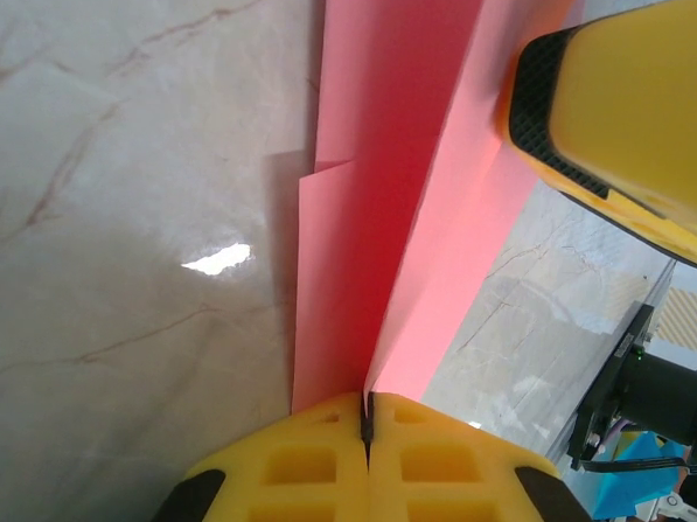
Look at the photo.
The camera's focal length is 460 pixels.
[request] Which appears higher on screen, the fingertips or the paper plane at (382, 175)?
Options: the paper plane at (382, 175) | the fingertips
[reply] the paper plane at (382, 175)
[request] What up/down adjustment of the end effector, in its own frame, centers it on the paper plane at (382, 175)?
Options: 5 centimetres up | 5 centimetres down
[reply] 5 centimetres up
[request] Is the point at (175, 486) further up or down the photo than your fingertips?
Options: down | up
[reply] down
